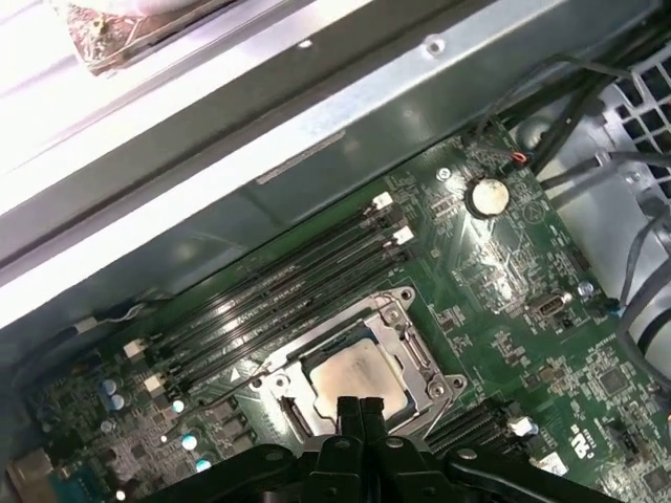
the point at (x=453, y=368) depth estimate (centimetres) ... 22.6
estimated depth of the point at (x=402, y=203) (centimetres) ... 22.9
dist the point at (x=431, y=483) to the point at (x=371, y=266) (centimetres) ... 14.2
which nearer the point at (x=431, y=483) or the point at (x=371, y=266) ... point at (x=431, y=483)
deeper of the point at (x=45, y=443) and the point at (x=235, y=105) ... point at (x=45, y=443)
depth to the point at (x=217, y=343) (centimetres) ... 22.4
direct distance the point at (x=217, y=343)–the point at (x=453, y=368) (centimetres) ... 12.9
